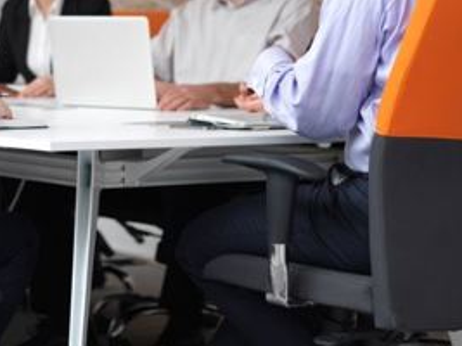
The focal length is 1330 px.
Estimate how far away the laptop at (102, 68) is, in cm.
381.2
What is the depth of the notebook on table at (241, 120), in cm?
337.7
